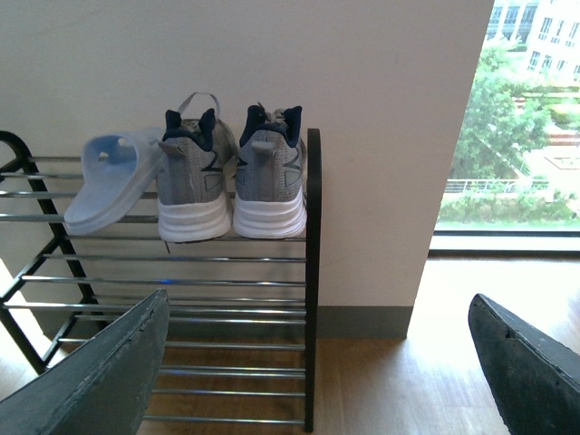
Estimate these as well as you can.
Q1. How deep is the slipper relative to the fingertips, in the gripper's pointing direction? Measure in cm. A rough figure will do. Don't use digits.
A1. Twenty-six centimetres.

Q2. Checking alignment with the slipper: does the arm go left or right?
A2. Left.

